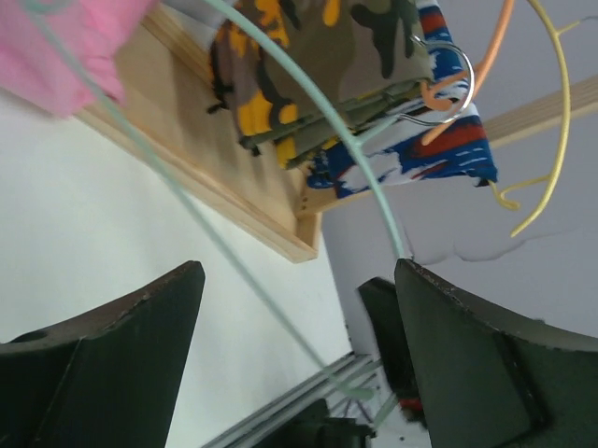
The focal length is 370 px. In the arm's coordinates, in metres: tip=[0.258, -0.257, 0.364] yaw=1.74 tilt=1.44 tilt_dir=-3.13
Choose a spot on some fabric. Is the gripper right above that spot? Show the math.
Fabric: pixel (92, 28)
Spot straight below the gripper: (20, 346)
Error right in the image ≈ -0.051 m (measured in the arm's xy plane; from this camera angle, the point appears right of the landing spot)
Error up in the image ≈ 0.341 m
Image right, in the arm's axes = (cos(yaw), sin(yaw)) = (cos(1.74), sin(1.74)) = (-0.168, 0.986)
Image up, in the arm's axes = (-sin(yaw), cos(yaw)) = (-0.986, -0.168)
Move = error right · image right + error up · image up = -0.051 · (-0.168, 0.986) + 0.341 · (-0.986, -0.168) = (-0.328, -0.108) m
Goal = tip + move = (0.258, -0.257) + (-0.328, -0.108) = (-0.070, -0.365) m
Length of the move = √((-0.328)² + (-0.108)²) = 0.345 m
Lined up (within 0.02 m)? 0.345 ≥ 0.02, so no
